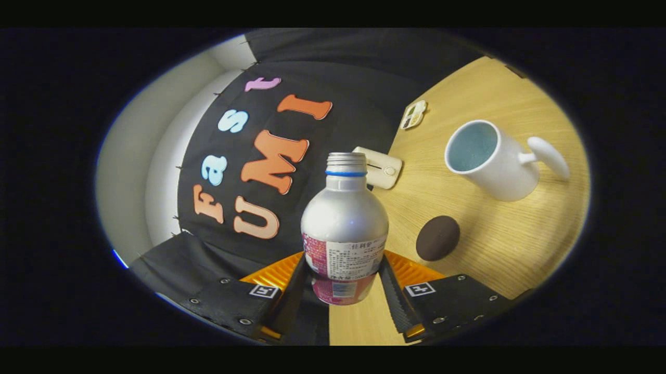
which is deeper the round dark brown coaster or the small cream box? The small cream box
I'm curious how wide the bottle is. 2.3 in
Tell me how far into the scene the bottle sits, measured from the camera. 3.9 in
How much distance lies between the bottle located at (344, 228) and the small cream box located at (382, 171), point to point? 16.9 in
